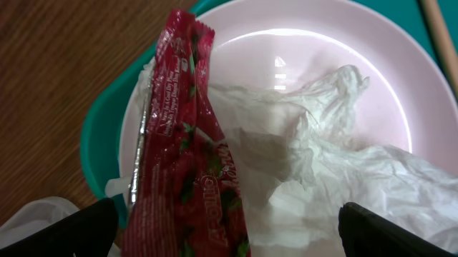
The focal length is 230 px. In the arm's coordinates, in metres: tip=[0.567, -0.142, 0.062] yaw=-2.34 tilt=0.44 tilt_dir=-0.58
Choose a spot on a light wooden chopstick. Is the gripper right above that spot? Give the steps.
Light wooden chopstick: pixel (442, 41)
Spot straight below the gripper: (230, 200)
Gap right in the image ≈ 0.122 m
Gap up in the image ≈ 0.086 m
Image right, in the arm's axes = (cos(yaw), sin(yaw)) = (cos(-2.34), sin(-2.34)) = (-0.696, -0.718)
Image up, in the arm's axes = (-sin(yaw), cos(yaw)) = (0.718, -0.696)
Move = gap right × image right + gap up × image up = 0.122 × (-0.696, -0.718) + 0.086 × (0.718, -0.696) = (-0.023, -0.147) m
Target = tip + move = (0.567, -0.142) + (-0.023, -0.147) = (0.544, -0.289) m
Length of the move = √((-0.023)² + (-0.147)²) = 0.149 m
Lined up (within 0.02 m)? 0.149 ≥ 0.02, so no
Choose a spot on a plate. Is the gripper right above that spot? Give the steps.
Plate: pixel (287, 40)
Spot straight below the gripper: (230, 200)
Gap right in the image ≈ 0.031 m
Gap up in the image ≈ 0.087 m
Image right, in the arm's axes = (cos(yaw), sin(yaw)) = (cos(-2.34), sin(-2.34)) = (-0.696, -0.718)
Image up, in the arm's axes = (-sin(yaw), cos(yaw)) = (0.718, -0.696)
Move = gap right × image right + gap up × image up = 0.031 × (-0.696, -0.718) + 0.087 × (0.718, -0.696) = (0.041, -0.083) m
Target = tip + move = (0.567, -0.142) + (0.041, -0.083) = (0.608, -0.225) m
Length of the move = √(0.041² + (-0.083)²) = 0.093 m
Lined up (within 0.02 m)? 0.093 ≥ 0.02, so no
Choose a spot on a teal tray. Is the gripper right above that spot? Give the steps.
Teal tray: pixel (99, 145)
Spot straight below the gripper: (230, 200)
Gap right in the image ≈ -0.089 m
Gap up in the image ≈ 0.022 m
Image right, in the arm's axes = (cos(yaw), sin(yaw)) = (cos(-2.34), sin(-2.34)) = (-0.696, -0.718)
Image up, in the arm's axes = (-sin(yaw), cos(yaw)) = (0.718, -0.696)
Move = gap right × image right + gap up × image up = -0.089 × (-0.696, -0.718) + 0.022 × (0.718, -0.696) = (0.078, 0.049) m
Target = tip + move = (0.567, -0.142) + (0.078, 0.049) = (0.645, -0.093) m
Length of the move = √(0.078² + 0.049²) = 0.092 m
Lined up (within 0.02 m)? 0.092 ≥ 0.02, so no
